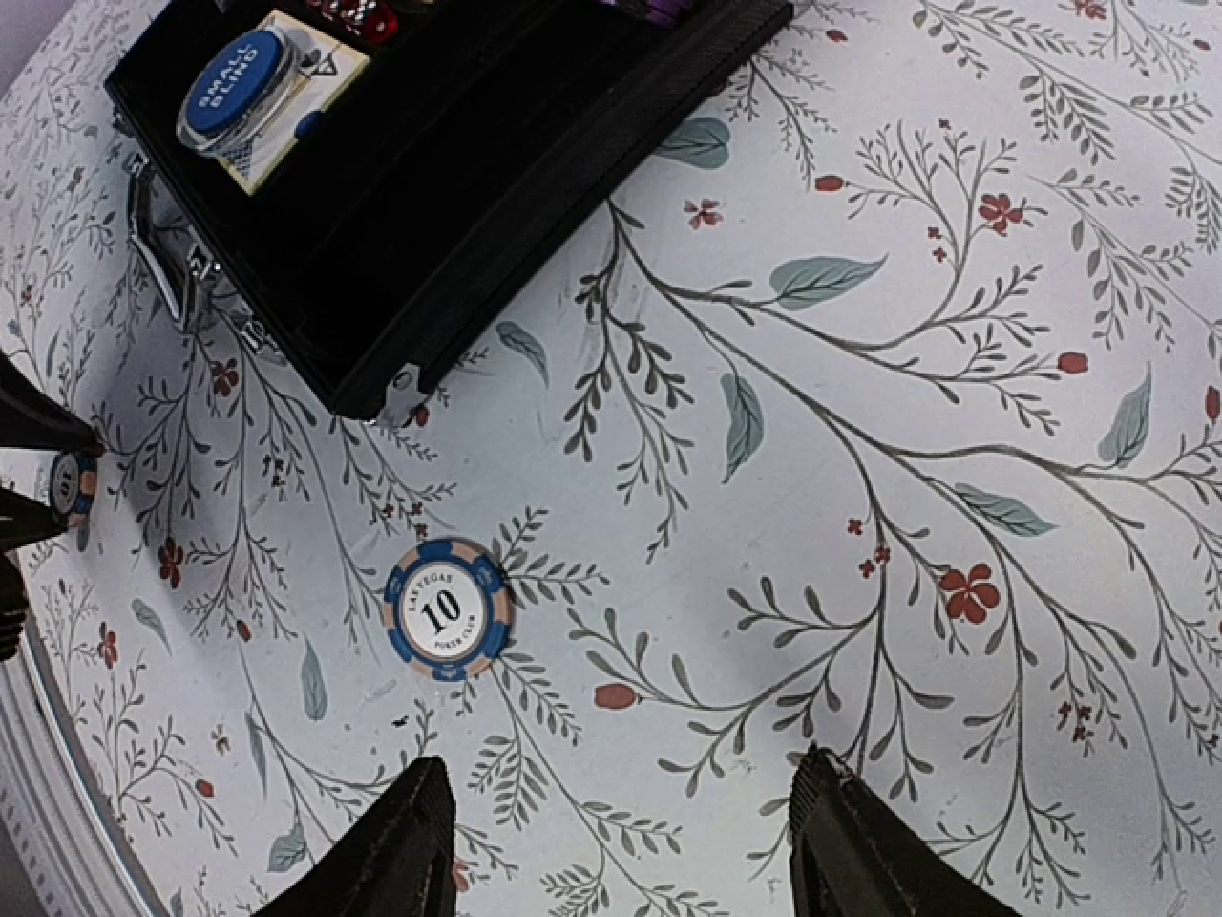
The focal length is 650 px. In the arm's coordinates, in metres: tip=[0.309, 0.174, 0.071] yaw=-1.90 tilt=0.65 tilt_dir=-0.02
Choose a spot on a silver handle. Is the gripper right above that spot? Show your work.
Silver handle: at (163, 249)
Spot straight below the gripper: (682, 704)
Offset right in the picture ≈ -0.220 m
Offset up in the picture ≈ 0.173 m
Picture right, in the arm's axes = (cos(yaw), sin(yaw)) = (cos(-1.90), sin(-1.90)) = (-0.323, -0.946)
Picture up, in the arm's axes = (-sin(yaw), cos(yaw)) = (0.946, -0.323)
Move = offset right * picture right + offset up * picture up = -0.220 * (-0.323, -0.946) + 0.173 * (0.946, -0.323) = (0.235, 0.152) m
Target = tip + move = (0.309, 0.174) + (0.235, 0.152) = (0.544, 0.326) m
Length of the move = sqrt(0.235^2 + 0.152^2) = 0.280 m
Lined up (within 0.02 m)? 0.280 >= 0.02, so no
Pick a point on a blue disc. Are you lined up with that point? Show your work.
Blue disc: at (233, 81)
Spot straight below the gripper: (682, 704)
Offset right in the picture ≈ -0.149 m
Offset up in the picture ≈ 0.211 m
Picture right, in the arm's axes = (cos(yaw), sin(yaw)) = (cos(-1.90), sin(-1.90)) = (-0.323, -0.946)
Picture up, in the arm's axes = (-sin(yaw), cos(yaw)) = (0.946, -0.323)
Move = offset right * picture right + offset up * picture up = -0.149 * (-0.323, -0.946) + 0.211 * (0.946, -0.323) = (0.248, 0.073) m
Target = tip + move = (0.309, 0.174) + (0.248, 0.073) = (0.557, 0.247) m
Length of the move = sqrt(0.248^2 + 0.073^2) = 0.259 m
Lined up (within 0.02 m)? 0.259 >= 0.02, so no
